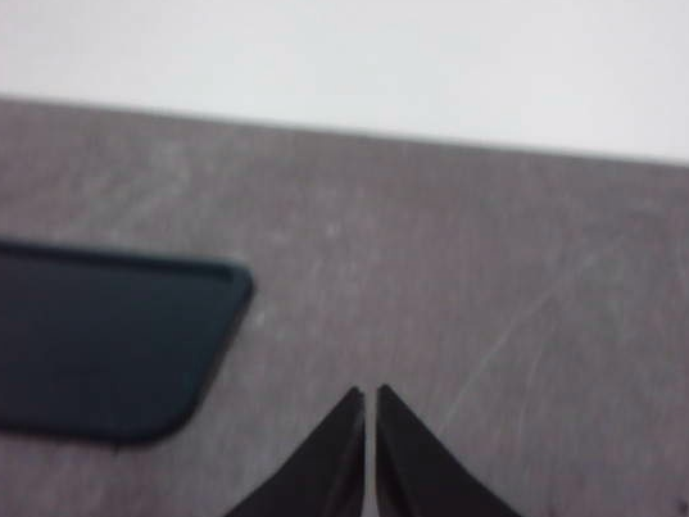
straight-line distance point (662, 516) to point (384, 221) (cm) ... 30.4
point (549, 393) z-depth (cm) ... 31.8
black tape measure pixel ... can't see any black tape measure
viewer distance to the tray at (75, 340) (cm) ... 32.9
